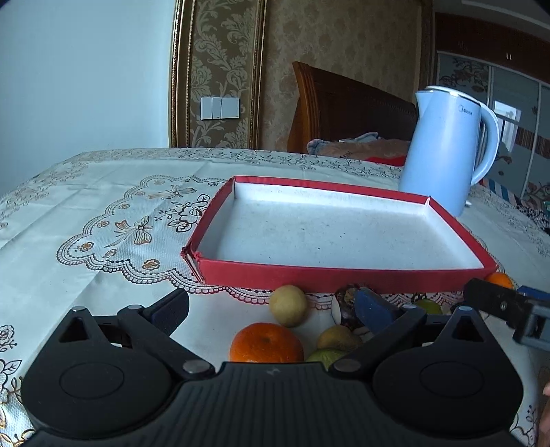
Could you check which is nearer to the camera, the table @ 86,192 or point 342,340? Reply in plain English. The closer one is point 342,340.
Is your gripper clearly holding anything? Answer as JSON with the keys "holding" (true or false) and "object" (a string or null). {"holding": false, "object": null}
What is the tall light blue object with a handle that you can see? A jug or pitcher
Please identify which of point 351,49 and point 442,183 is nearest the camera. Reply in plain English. Going with point 442,183.
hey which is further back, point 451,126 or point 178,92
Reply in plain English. point 178,92
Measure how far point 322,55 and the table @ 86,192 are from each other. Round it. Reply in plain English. Best guess: 140 cm.
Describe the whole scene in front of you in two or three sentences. A table with a white, dark-patterned cloth holds an empty white tray with a red rim, a light blue jug and several round items, including an orange one and some brownish and green ones. Black gripper parts fill the bottom of the view. Behind the table are a pale blue wall, patterned panels and what looks like a wooden headboard or chair back.
